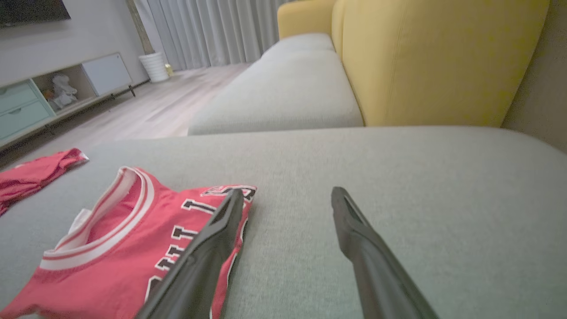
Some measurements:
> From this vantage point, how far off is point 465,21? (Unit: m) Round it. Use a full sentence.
The range from the camera to point 465,21 is 0.40 m.
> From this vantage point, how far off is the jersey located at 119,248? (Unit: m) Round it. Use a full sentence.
The range from the camera to the jersey located at 119,248 is 0.23 m.
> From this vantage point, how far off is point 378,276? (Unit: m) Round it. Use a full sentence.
The range from the camera to point 378,276 is 0.06 m.
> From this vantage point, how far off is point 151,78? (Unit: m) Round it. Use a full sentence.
The range from the camera to point 151,78 is 3.12 m.
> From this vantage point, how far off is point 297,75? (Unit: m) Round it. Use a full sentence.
The range from the camera to point 297,75 is 0.88 m.
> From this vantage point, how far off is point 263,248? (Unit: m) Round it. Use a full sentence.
The range from the camera to point 263,248 is 0.24 m.
